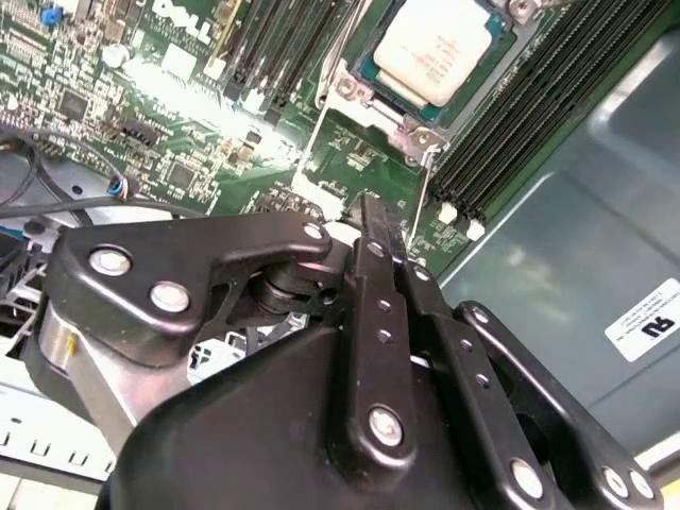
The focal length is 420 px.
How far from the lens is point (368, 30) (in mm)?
189

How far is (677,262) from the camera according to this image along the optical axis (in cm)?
14.8

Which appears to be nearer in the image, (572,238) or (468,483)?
(468,483)

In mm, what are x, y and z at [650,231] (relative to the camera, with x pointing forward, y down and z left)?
(162, -8, -121)

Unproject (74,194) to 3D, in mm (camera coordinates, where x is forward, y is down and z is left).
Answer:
(243, -34, 153)

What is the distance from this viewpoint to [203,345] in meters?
0.189

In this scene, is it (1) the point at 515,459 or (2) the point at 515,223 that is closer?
(1) the point at 515,459

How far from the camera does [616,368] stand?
150mm

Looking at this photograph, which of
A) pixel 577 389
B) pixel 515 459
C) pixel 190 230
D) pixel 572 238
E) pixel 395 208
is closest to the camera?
pixel 515 459

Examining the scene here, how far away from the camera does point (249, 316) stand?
0.105m

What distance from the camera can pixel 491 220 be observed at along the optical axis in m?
0.248

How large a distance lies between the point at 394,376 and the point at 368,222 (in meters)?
0.080

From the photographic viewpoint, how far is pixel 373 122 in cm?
20.2

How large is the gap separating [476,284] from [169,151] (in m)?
0.181

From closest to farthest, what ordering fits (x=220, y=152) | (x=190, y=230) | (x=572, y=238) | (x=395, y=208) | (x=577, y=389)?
(x=190, y=230), (x=577, y=389), (x=572, y=238), (x=220, y=152), (x=395, y=208)

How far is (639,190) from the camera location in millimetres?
174

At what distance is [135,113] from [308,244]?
151 millimetres

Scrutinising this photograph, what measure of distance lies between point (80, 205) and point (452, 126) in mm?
195

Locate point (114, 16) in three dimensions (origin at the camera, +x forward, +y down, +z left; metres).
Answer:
(0.184, -0.104, 0.099)

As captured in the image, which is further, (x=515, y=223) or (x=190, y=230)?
(x=515, y=223)

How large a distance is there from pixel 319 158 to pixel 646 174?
14.9 centimetres

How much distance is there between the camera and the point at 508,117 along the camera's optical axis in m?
0.214

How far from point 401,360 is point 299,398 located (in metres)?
0.021
